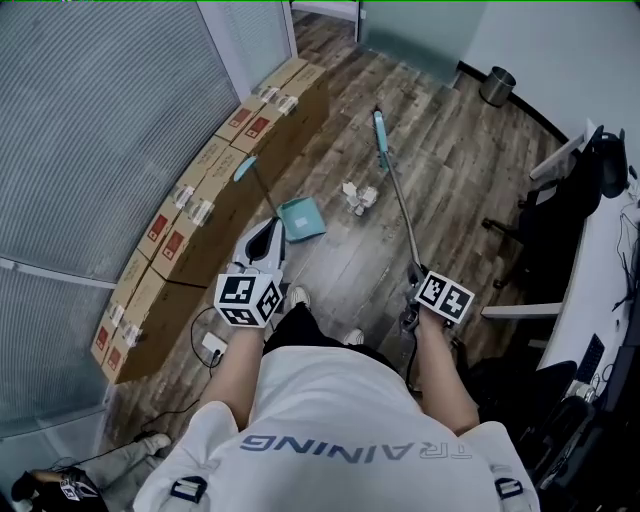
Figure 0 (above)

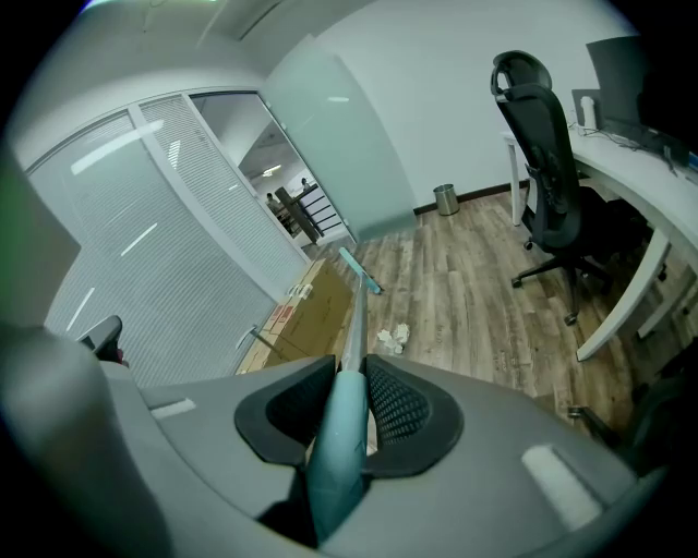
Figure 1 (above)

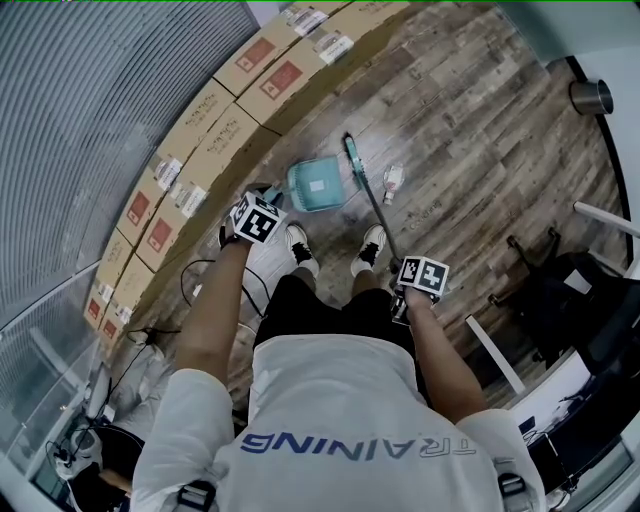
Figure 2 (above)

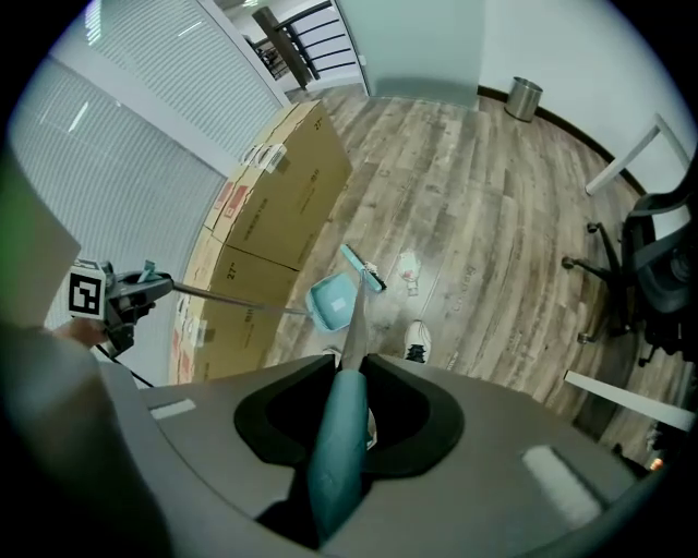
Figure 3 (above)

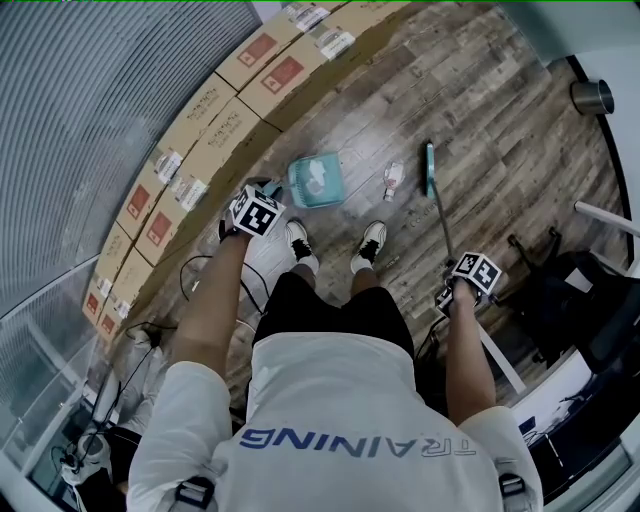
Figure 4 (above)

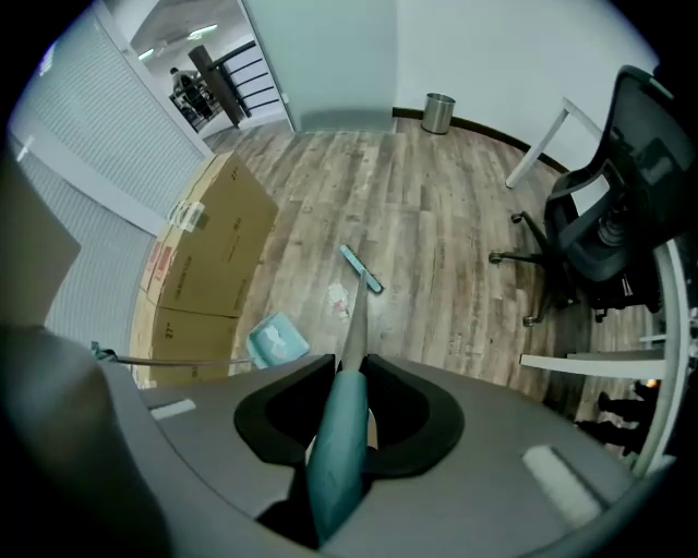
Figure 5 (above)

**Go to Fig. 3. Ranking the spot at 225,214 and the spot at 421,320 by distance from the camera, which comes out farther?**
The spot at 421,320

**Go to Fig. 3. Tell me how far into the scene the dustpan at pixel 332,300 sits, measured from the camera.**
2.5 ft

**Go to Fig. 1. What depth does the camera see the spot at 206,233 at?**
2.7 ft

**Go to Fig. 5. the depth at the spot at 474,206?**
2.7 ft

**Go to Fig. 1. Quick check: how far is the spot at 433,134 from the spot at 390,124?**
1.5 ft

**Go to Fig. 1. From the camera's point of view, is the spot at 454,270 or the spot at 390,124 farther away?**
The spot at 390,124

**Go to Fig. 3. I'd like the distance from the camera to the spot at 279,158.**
1.6 ft

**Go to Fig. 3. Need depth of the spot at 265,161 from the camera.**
1.5 ft

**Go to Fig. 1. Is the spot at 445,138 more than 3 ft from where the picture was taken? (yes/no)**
Yes

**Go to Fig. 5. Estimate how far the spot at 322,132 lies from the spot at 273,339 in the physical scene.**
5.4 ft

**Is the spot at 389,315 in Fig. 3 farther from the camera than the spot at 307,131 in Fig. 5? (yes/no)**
No

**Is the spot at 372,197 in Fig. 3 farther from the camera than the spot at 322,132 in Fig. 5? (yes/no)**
No

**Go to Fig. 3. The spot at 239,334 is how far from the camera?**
2.0 ft

